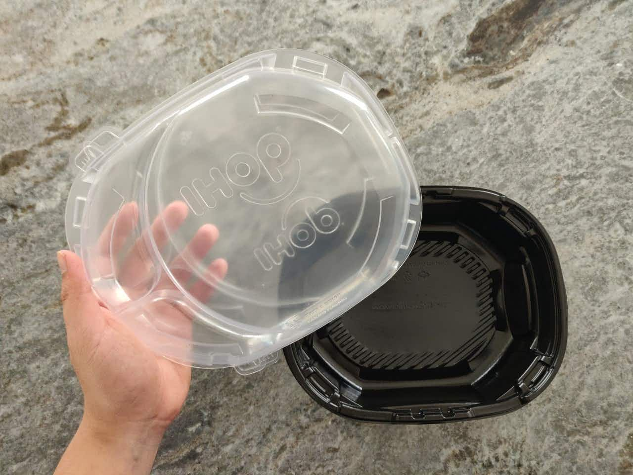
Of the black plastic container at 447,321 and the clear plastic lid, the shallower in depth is the clear plastic lid.
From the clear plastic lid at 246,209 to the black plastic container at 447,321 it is 18.7 cm.
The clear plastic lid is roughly 23.1 cm across.
